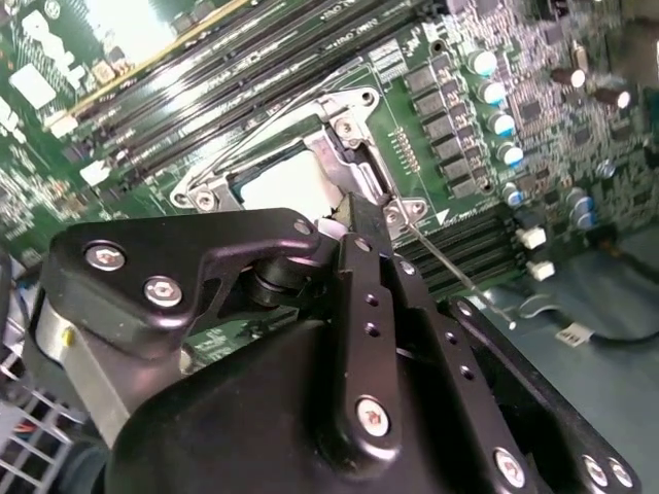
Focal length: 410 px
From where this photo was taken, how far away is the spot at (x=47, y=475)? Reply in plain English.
From where the picture was taken, the spot at (x=47, y=475) is about 23.6cm away.
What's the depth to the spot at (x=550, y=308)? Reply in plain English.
The range from the camera to the spot at (x=550, y=308) is 19.1cm.
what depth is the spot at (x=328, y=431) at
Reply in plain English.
From the viewpoint of this photo, the spot at (x=328, y=431) is 6.1cm away.
